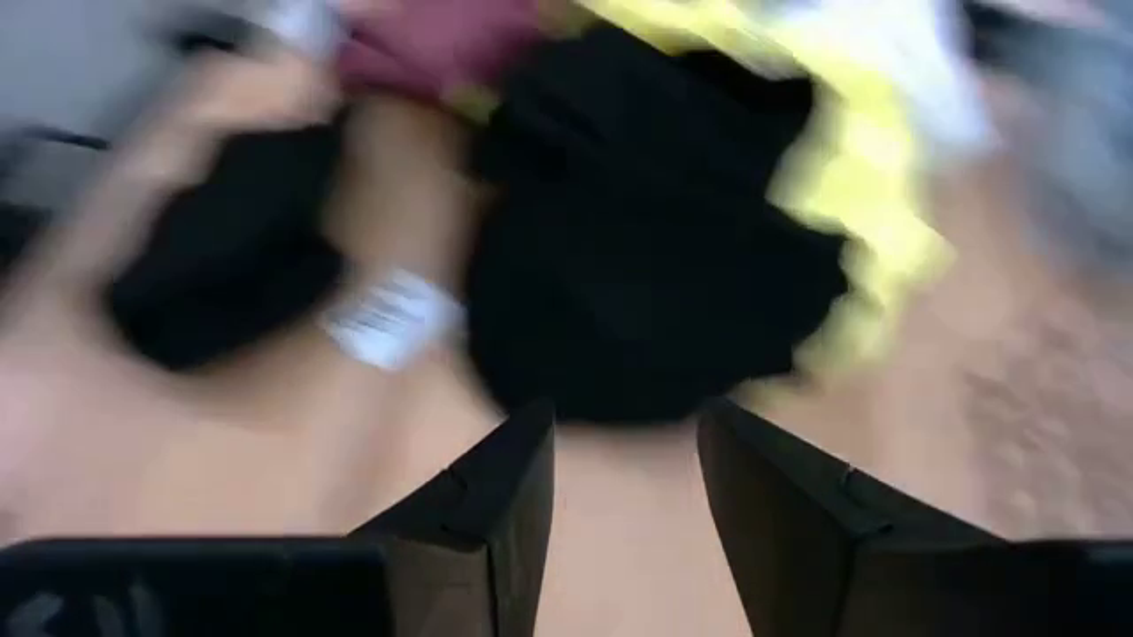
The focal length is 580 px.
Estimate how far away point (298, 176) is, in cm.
25.5
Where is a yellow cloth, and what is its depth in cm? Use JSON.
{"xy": [847, 179], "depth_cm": 28.5}
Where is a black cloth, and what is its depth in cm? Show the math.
Pixel: (650, 285)
Endpoints: (650, 419), (666, 57)
Size in the image = √((666 - 650)² + (419 - 57)²) = 362 px
Actual size ≈ 15.8 cm
Distance from the camera = focal length · actual size / size in the image = 580 · 15.8 / 362 = 25.3 cm
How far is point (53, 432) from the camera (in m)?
0.23
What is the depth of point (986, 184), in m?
0.42
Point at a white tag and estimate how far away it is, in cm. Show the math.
Pixel: (392, 321)
Endpoints: (350, 353), (432, 285)
Size in the image = √((432 - 350)² + (353 - 285)²) = 107 px
Actual size ≈ 5.3 cm
Distance from the camera = focal length · actual size / size in the image = 580 · 5.3 / 107 = 28.7 cm
